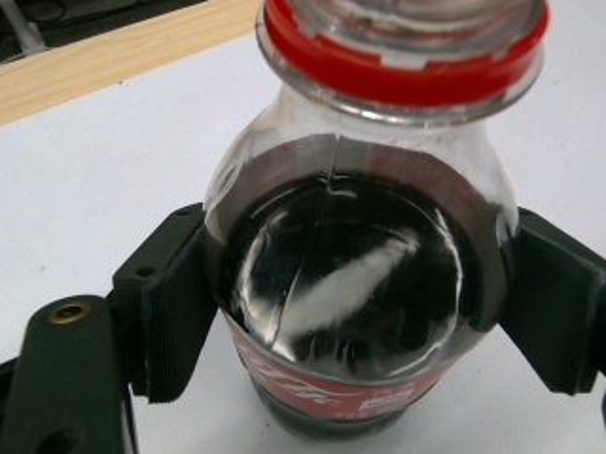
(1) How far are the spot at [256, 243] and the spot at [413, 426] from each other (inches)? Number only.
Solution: 4.6
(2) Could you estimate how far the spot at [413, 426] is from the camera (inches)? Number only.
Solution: 6.0
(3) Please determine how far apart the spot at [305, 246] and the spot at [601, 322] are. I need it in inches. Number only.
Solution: 2.2
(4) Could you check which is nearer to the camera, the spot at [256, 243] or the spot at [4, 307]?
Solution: spot at [256, 243]
